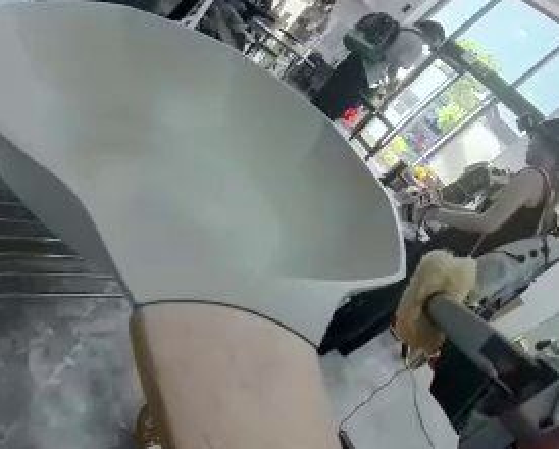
Looking at this photo, what's the depth of the spot at pixel column 88, row 296? Round it. Tell me briefly.
The depth is 105 centimeters.

Is the spot at pixel column 431, row 282 at less than 20 centimeters from the camera? Answer yes or no.
No.

Check which of the spot at pixel column 90, row 305 and the spot at pixel column 11, row 327 is farther from the camera. Tell me briefly.
The spot at pixel column 90, row 305 is deeper.

Give the 3D distance separating the spot at pixel column 88, row 296 and the spot at pixel column 11, row 327. Round it. Tell me briefly.
They're about 30 centimeters apart.

What's the distance to the spot at pixel column 243, row 396 from the camera position? Round it. Tell me briefly.
Close to 7 centimeters.

How much distance separates the camera from the spot at pixel column 66, row 374? Round it. Tell me briefly.
Looks like 80 centimeters.

